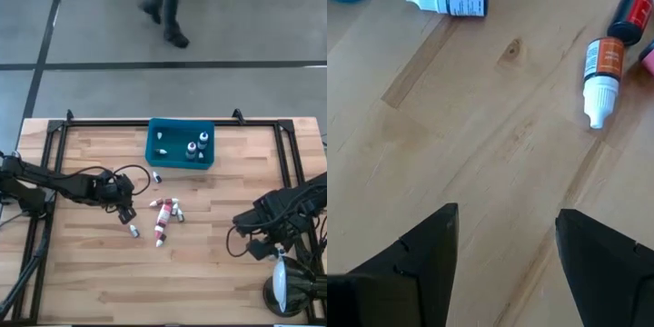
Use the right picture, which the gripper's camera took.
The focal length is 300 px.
the depth at the orange-labelled bottle near x=605, y=78? Somewhere near 152 mm.
aligned with the orange-labelled bottle near x=605, y=78 within 40 mm? Return a boolean. False
